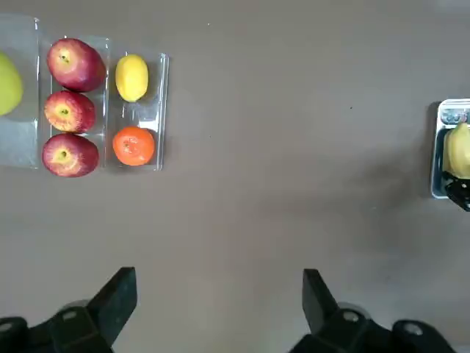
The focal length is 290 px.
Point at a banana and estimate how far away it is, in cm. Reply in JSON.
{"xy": [456, 162], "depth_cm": 56.4}
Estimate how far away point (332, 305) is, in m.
0.11
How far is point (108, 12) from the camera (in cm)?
56.4
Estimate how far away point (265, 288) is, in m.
0.65
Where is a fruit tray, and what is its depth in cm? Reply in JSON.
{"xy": [452, 110], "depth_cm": 57.9}
